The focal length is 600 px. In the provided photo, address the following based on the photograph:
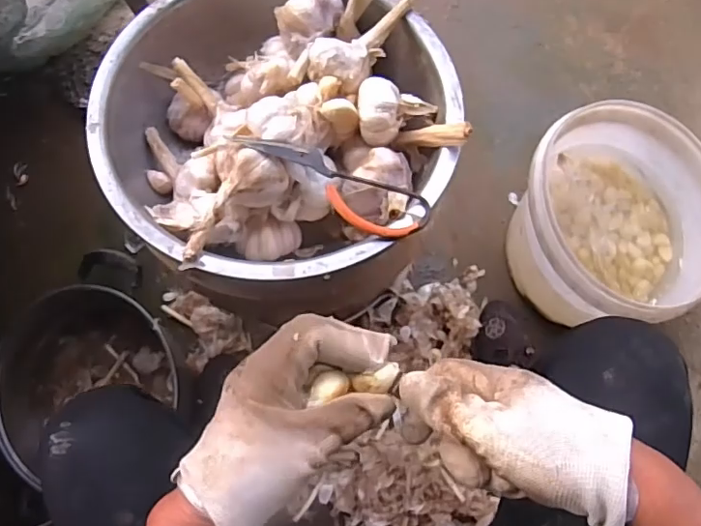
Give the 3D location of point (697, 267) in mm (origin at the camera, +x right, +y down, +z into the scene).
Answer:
(446, -14, 672)

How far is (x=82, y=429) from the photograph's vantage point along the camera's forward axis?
1.235 ft

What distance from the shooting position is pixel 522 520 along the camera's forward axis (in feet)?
1.317

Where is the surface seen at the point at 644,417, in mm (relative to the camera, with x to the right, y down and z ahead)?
(206, 97, 365)

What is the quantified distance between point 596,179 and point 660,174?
9.7 centimetres

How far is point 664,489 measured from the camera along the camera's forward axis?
0.246m

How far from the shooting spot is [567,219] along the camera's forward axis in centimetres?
80.1

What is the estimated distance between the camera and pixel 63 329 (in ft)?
2.642

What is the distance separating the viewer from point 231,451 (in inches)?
11.25

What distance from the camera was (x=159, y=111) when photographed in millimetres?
563

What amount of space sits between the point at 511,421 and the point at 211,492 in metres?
0.155

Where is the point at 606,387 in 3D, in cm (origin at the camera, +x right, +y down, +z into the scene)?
(17.9, 7.9, 37.7)

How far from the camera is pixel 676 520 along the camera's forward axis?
24.0cm

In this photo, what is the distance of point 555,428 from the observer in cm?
26.2
